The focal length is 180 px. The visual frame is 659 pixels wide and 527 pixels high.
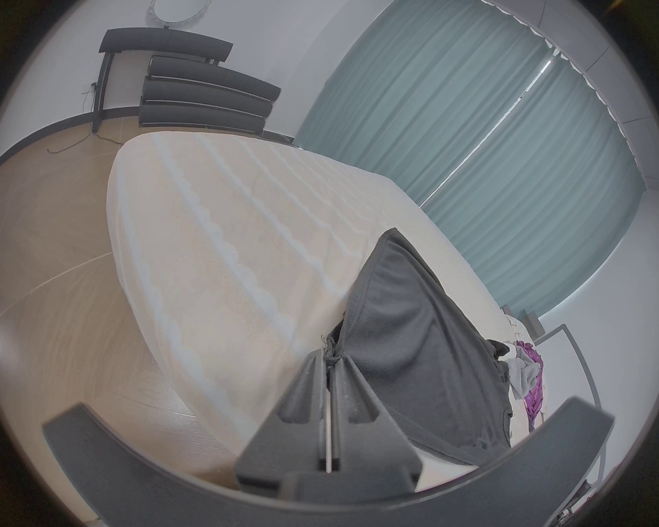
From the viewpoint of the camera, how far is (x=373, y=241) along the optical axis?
0.33 metres

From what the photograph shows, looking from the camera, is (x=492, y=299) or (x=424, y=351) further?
(x=492, y=299)

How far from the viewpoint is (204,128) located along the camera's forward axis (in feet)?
3.56

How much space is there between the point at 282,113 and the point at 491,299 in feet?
8.23

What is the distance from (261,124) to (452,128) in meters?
1.80

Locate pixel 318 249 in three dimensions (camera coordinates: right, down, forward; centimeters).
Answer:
(-1.4, -1.8, 22.8)

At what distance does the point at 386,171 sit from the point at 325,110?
100.2cm

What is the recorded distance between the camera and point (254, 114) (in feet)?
4.30

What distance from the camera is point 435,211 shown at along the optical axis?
1.44 m

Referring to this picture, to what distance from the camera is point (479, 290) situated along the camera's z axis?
2.560 ft

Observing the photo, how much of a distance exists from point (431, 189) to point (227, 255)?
1.73 m

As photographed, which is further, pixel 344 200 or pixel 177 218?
pixel 344 200

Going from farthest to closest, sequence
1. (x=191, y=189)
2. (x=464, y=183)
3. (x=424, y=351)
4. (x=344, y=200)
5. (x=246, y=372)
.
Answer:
1. (x=464, y=183)
2. (x=344, y=200)
3. (x=424, y=351)
4. (x=191, y=189)
5. (x=246, y=372)

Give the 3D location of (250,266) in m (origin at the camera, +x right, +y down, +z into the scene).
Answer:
(-0.074, 0.002, 0.159)

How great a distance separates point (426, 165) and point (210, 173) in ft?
5.61

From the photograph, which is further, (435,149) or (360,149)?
(360,149)

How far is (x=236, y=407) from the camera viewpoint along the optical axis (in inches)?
3.70

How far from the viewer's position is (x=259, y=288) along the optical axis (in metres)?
0.15

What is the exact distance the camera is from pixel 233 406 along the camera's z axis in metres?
0.09

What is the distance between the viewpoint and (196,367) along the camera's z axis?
0.10 metres

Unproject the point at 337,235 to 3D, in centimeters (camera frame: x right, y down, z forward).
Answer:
(1.3, -4.5, 27.9)

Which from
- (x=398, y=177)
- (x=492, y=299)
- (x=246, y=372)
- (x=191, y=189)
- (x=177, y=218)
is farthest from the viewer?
(x=398, y=177)

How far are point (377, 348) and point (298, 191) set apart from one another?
272mm
